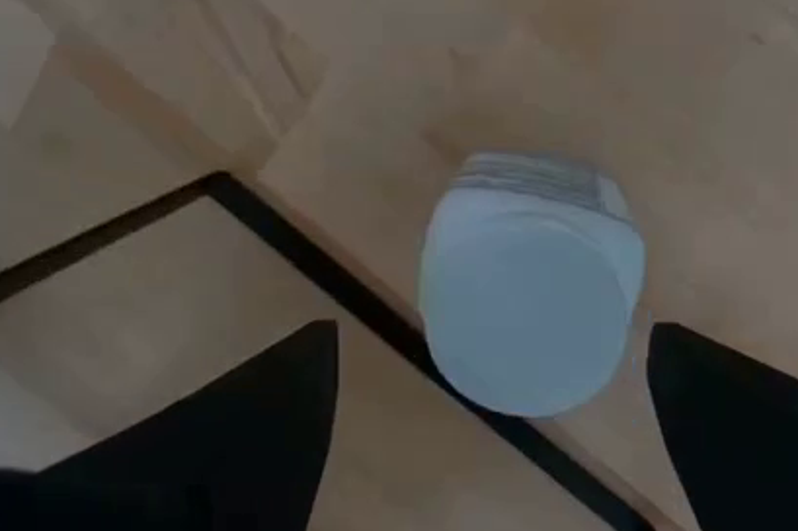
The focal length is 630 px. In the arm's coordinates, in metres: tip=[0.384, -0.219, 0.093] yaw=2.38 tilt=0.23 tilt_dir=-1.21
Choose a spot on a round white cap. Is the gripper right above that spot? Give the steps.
Round white cap: pixel (519, 291)
Spot straight below the gripper: (520, 313)
Offset right in the image: about -0.001 m
Offset up in the image: about 0.005 m
Image right, in the arm's axes = (cos(yaw), sin(yaw)) = (cos(2.38), sin(2.38)) = (-0.724, 0.690)
Image up, in the arm's axes = (-sin(yaw), cos(yaw)) = (-0.690, -0.724)
Move = offset right * image right + offset up * image up = -0.001 * (-0.724, 0.690) + 0.005 * (-0.690, -0.724) = (-0.003, -0.004) m
Target = tip + move = (0.384, -0.219) + (-0.003, -0.004) = (0.381, -0.223) m
Length of the move = sqrt((-0.003)^2 + (-0.004)^2) = 0.005 m
Lined up (within 0.02 m)? 0.005 < 0.02, so yes
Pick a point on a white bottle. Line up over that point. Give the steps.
White bottle: pixel (533, 252)
Spot straight below the gripper: (520, 313)
Offset right in the image: about 0.002 m
Offset up in the image: about 0.013 m
Image right, in the arm's axes = (cos(yaw), sin(yaw)) = (cos(2.38), sin(2.38)) = (-0.724, 0.690)
Image up, in the arm's axes = (-sin(yaw), cos(yaw)) = (-0.690, -0.724)
Move = offset right * image right + offset up * image up = 0.002 * (-0.724, 0.690) + 0.013 * (-0.690, -0.724) = (-0.010, -0.008) m
Target = tip + move = (0.384, -0.219) + (-0.010, -0.008) = (0.374, -0.227) m
Length of the move = sqrt((-0.010)^2 + (-0.008)^2) = 0.013 m
Lined up already (within 0.02 m)? 0.013 < 0.02, so yes
